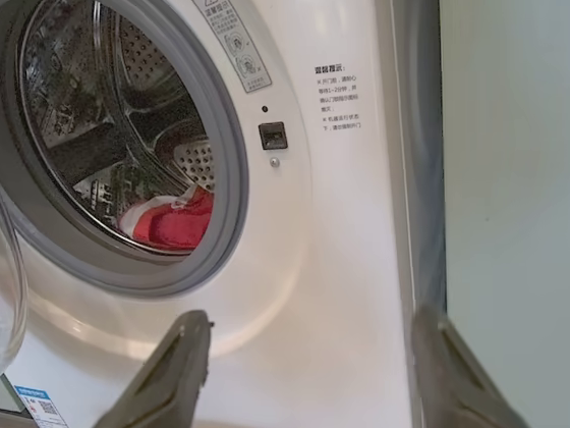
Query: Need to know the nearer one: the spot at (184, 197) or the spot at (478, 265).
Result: Looks like the spot at (478, 265).
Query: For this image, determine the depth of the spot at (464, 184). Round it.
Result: The camera is 37cm from the spot at (464, 184).
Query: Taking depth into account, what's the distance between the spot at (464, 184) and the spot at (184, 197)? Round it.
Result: It's about 38cm.
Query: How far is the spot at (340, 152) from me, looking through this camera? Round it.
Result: 38cm from the camera.
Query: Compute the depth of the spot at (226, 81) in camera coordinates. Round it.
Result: Close to 41cm.
